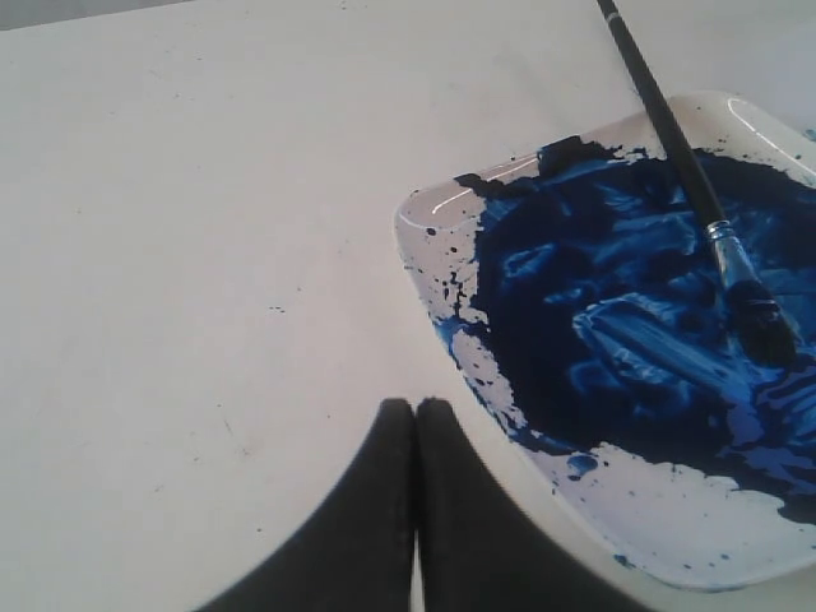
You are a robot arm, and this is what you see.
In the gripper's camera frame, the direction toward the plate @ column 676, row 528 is down.
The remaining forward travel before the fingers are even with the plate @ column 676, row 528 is 2.4 inches.
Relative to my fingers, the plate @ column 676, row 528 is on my right.
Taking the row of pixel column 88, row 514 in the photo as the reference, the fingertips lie above it.
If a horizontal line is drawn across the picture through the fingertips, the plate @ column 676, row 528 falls below it.
